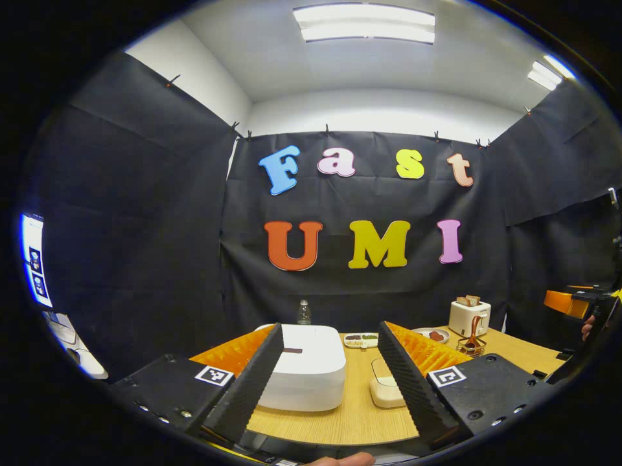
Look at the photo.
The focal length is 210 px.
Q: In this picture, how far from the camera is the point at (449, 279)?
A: about 946 mm
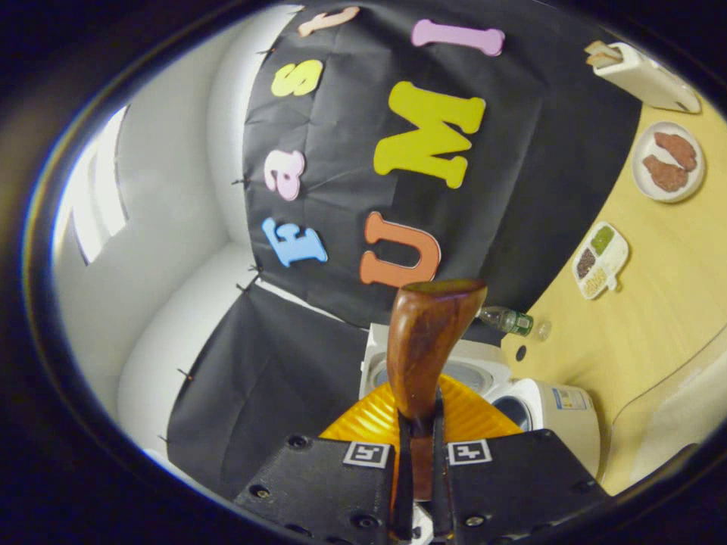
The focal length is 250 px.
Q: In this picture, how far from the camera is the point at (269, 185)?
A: about 914 mm
